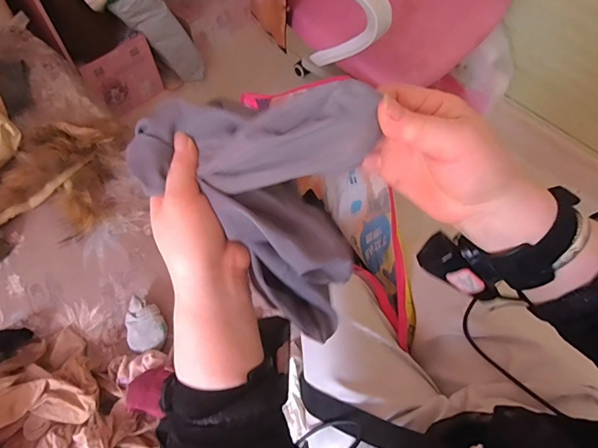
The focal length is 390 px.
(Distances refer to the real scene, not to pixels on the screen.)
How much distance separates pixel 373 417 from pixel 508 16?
3.635 ft

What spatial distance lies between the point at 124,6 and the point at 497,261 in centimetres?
117.8

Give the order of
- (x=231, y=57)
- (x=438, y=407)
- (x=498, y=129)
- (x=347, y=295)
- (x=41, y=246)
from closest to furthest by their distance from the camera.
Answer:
1. (x=438, y=407)
2. (x=347, y=295)
3. (x=41, y=246)
4. (x=498, y=129)
5. (x=231, y=57)

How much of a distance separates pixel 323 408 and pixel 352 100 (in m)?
0.40

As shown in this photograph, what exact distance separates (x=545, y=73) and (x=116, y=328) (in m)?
1.22

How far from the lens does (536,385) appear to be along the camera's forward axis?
45.2 centimetres

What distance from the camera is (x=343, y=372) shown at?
0.49 metres

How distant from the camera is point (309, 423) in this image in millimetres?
511

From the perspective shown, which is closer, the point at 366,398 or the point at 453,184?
the point at 453,184

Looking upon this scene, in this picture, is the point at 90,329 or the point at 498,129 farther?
the point at 498,129

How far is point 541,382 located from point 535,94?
95.3 centimetres

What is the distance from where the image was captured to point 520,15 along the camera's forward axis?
104.7 cm

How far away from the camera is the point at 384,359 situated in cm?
50.5

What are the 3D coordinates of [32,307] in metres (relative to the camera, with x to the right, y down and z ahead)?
(-0.435, 0.136, 0.608)

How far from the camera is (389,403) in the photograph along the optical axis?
46.4 cm

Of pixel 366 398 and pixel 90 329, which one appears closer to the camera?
pixel 366 398

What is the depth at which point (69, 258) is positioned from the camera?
2.091 ft

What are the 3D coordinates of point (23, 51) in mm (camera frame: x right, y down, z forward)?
(-649, -406, 880)

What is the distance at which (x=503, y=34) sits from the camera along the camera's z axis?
1090 millimetres

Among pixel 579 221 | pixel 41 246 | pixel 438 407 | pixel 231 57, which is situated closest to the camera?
pixel 579 221

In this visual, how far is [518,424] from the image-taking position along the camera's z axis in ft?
0.80

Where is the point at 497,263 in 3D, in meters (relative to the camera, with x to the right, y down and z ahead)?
(0.142, 0.028, 0.285)

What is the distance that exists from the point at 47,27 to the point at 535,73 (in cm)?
131.2
